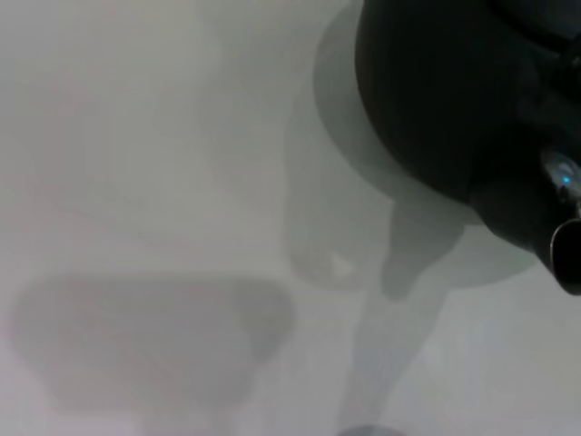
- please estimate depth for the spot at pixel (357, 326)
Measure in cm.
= 22.5
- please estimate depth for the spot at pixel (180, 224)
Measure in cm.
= 23.8
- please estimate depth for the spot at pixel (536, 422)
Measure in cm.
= 21.4
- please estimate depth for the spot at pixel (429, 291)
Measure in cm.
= 23.2
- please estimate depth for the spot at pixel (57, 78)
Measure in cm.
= 26.4
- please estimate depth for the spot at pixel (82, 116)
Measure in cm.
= 25.6
